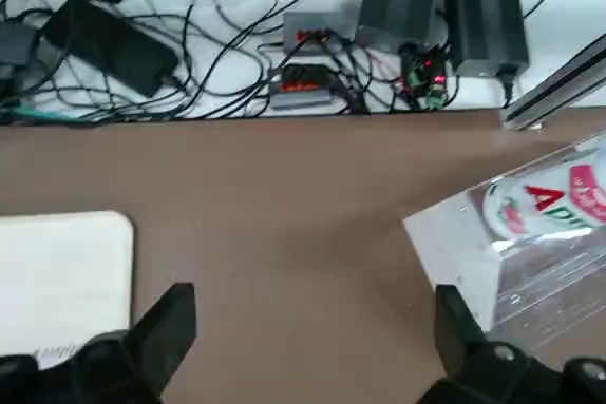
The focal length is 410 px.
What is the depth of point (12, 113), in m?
0.577
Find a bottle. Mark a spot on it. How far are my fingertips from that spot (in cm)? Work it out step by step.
Where the fingertips would meet: at (318, 290), depth: about 15.6 cm
Bottle: at (599, 186), depth: about 29.7 cm
Ahead = object depth - fingertip depth = 29.7 - 15.6 = 14.1 cm
Right of the fingertips: about 19.8 cm
Down from the fingertips: about -3.0 cm
Distance = sqrt(ahead^2 + right^2 + down^2) = sqrt(14.1^2 + 19.8^2 + (-3.0)^2) = 24.5 cm
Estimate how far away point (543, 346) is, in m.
0.602
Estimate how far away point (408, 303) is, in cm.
59.4
